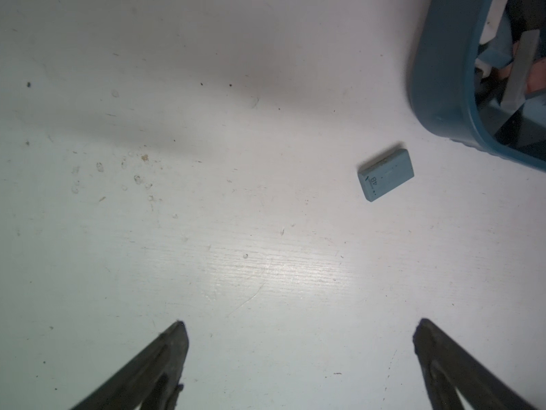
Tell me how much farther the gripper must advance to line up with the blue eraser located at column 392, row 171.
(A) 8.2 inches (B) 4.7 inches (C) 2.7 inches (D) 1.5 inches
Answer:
B
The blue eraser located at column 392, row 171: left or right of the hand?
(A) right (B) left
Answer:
A
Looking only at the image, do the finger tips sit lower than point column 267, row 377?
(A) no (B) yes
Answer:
A
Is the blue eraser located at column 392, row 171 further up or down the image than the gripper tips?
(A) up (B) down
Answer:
A
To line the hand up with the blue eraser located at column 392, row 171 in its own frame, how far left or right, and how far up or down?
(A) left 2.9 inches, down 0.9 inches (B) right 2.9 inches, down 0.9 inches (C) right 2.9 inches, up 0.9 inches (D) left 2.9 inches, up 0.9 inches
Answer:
C
